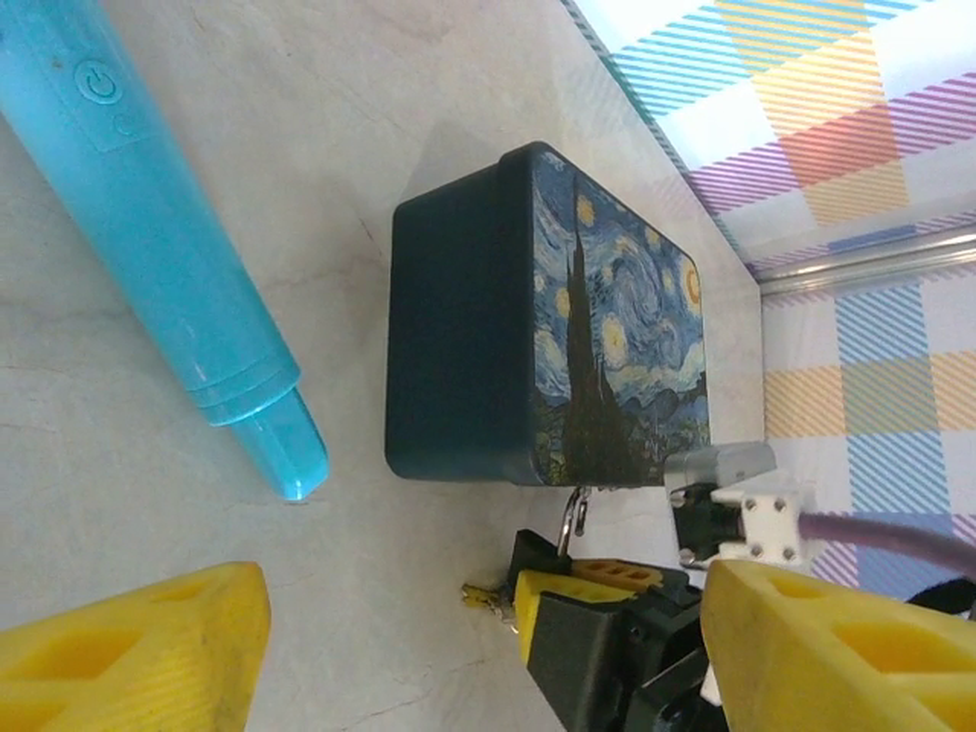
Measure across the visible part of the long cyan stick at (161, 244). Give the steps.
Physical span ≈ 3.2 cm
Endpoints: (111, 273), (216, 213)
Span in the image = √((216 − 111)² + (273 − 213)²) = 121 px
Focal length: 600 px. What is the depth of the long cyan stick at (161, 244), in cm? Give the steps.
Depth = focal length × physical span ÷ span in the image = 600 × 3.2 ÷ 121 = 15.9 cm
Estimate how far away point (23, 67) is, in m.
0.138
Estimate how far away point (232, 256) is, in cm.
17.0
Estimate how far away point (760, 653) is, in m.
0.076
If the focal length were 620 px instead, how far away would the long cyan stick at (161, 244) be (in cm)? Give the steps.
Depth = focal length × physical span ÷ span in the image = 620 × 3.2 ÷ 121 = 16.4 cm
